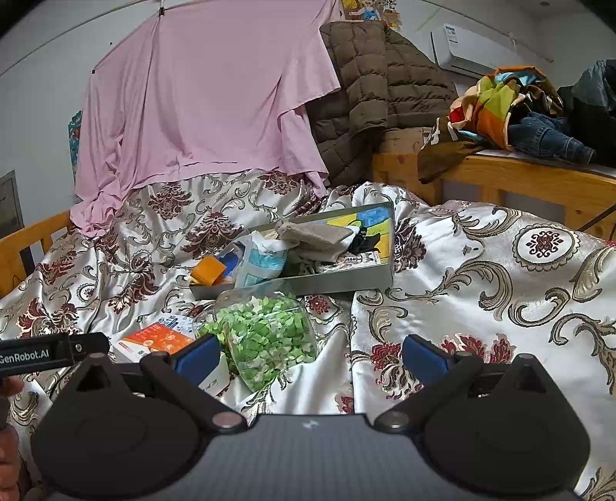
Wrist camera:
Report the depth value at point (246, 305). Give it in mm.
343
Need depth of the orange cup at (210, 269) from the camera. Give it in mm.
459
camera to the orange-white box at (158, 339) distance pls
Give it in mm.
293
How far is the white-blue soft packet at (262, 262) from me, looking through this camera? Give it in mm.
396
